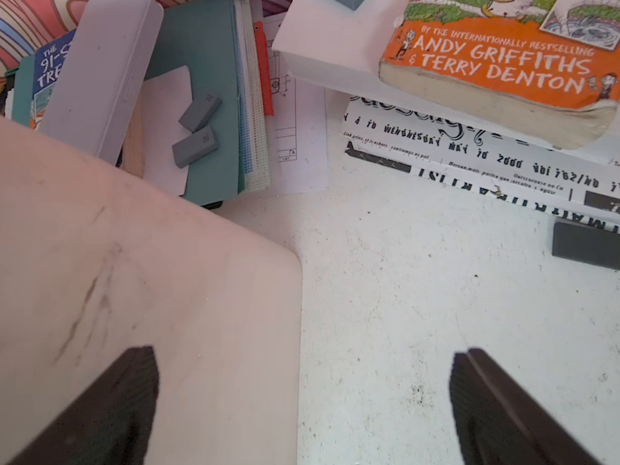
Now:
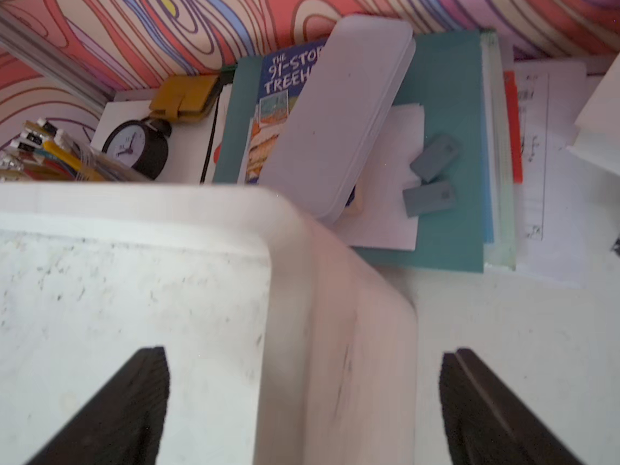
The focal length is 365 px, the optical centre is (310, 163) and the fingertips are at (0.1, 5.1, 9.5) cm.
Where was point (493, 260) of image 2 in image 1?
[252, 186]
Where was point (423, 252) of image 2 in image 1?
[192, 193]
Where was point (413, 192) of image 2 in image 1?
[180, 144]
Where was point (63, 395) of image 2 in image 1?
out of view
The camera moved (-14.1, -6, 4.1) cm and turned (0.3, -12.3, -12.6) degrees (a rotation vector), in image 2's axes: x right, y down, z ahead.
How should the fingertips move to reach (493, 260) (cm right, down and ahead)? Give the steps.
In image 1: (252, 186)
Lens distortion: small
Corrected for the turn = (252, 186) rotated by (-0.3, 12.3, 12.6) degrees = (326, 183)
Shift in x = 326 - 493 = -167 px
Pixels from centre = 326 - 310 = 16 px
Depth = (focal length · move right - pixels from centre · move ahead) / shift = (365 · (-14.1) - 16 · 4.1) / (-167) = (-5146.5 - 65.6) / (-167) = -5212.1 / (-167) = 31.2 cm
Right of the camera ≈ 15.7 cm
Down from the camera ≈ 7.8 cm
From the fingertips = (right, down, depth) - fingertips = (15.7, 7.8, 31.2) - (0.1, 5.1, 9.5) = (15.6, 2.7, 21.7) cm
Would closing now pinch that exact spot? no
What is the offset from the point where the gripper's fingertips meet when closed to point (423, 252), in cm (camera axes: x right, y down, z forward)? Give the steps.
In image 1: (192, 193)
Lens distortion: small
Corrected for the turn = (192, 193) rotated by (-0.3, 12.3, 12.6) degrees = (270, 177)
Shift in x = 270 - 423 = -153 px
Pixels from centre = 270 - 310 = -40 px
Depth = (focal length · move right - pixels from centre · move ahead) / shift = (365 · (-14.1) - (-40) · 4.1) / (-153) = (-5146.5 - (-164)) / (-153) = -4982.5 / (-153) = 32.6 cm
Right of the camera ≈ 10.1 cm
Down from the camera ≈ 7.5 cm
From the fingertips = (right, down, depth) - fingertips = (10.1, 7.5, 32.6) - (0.1, 5.1, 9.5) = (10.0, 2.4, 23.1) cm
Would closing now pinch that exact spot? no
